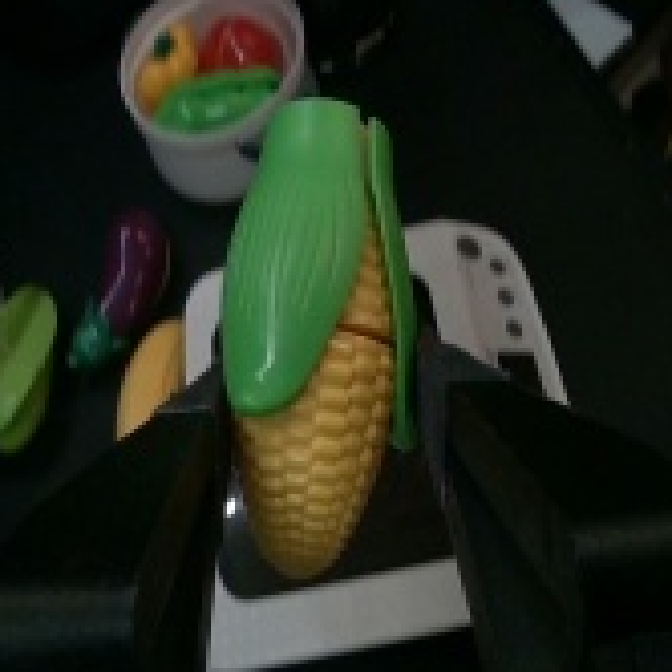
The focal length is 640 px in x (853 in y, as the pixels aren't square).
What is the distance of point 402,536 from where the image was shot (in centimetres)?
28.4

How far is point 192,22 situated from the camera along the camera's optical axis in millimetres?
419

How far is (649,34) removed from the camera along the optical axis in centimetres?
73.1

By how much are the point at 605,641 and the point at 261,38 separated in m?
0.382

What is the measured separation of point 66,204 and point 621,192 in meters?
0.357

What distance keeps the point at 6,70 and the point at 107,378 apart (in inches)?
9.87

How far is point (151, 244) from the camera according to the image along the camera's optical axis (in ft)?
1.203

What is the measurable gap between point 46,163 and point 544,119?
344 mm

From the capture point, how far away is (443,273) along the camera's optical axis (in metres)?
0.338

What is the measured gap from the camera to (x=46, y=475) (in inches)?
13.43

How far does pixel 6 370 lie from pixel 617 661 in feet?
1.070

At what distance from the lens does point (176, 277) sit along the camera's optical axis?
0.390 meters

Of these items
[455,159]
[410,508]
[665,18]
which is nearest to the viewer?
[410,508]

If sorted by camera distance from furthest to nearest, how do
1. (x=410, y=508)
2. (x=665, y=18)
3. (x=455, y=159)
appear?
(x=665, y=18) > (x=455, y=159) > (x=410, y=508)

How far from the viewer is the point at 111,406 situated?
1.163ft

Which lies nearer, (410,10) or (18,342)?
(18,342)

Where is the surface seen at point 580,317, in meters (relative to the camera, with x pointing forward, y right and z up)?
(0.355, 0.135, 0.008)

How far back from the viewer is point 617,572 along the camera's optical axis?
7.5 centimetres

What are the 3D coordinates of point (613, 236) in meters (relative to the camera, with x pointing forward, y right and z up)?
(0.373, 0.161, 0.044)

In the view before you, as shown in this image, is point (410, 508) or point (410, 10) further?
point (410, 10)

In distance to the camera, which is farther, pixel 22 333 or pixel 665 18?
pixel 665 18

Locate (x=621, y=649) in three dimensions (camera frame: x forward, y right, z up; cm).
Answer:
(7.5, 3.2, -2.7)

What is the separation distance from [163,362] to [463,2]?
11.81 inches
